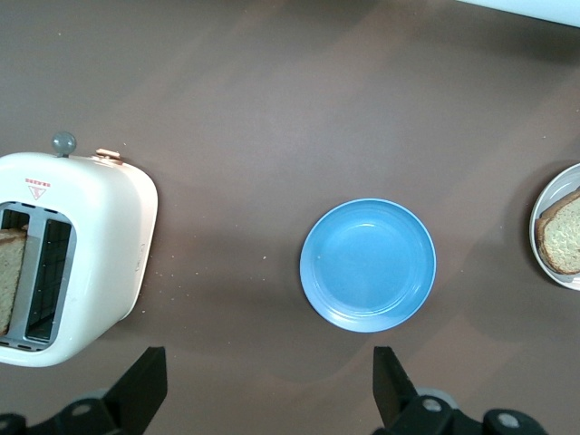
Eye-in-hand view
Prompt: From the camera's point of view, does the blue plate at pixel column 367, row 258 need to move closer or farther to get to the toaster?
[A] closer [B] farther
Response: A

Prompt: The toaster is the target. Which way does the blue plate at pixel column 367, row 258 have to move in the image to reach it, right or left?
[A] left [B] right
Response: A

